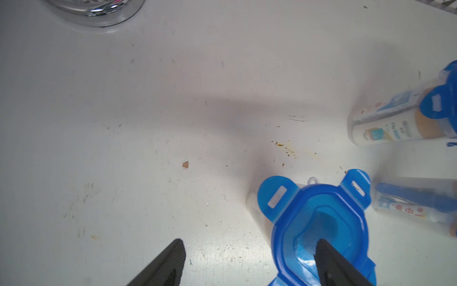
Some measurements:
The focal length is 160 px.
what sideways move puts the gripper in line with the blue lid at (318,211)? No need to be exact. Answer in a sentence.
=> That's 6 cm right.
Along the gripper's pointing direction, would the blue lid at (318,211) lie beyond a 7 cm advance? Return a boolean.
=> False
